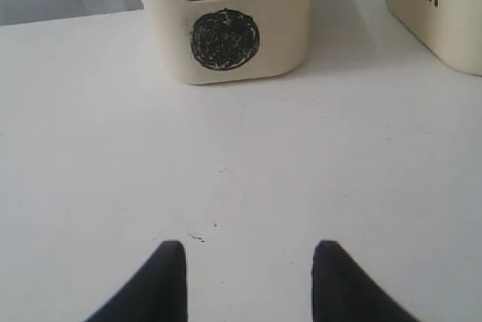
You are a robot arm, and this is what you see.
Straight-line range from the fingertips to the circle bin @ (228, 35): 364 mm.
